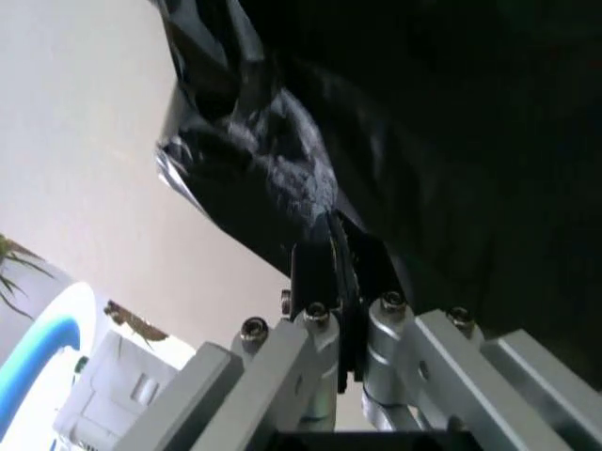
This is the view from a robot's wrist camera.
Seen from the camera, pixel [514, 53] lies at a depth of 17 cm.
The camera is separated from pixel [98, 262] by 55 cm.
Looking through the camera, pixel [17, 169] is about 47 cm away.
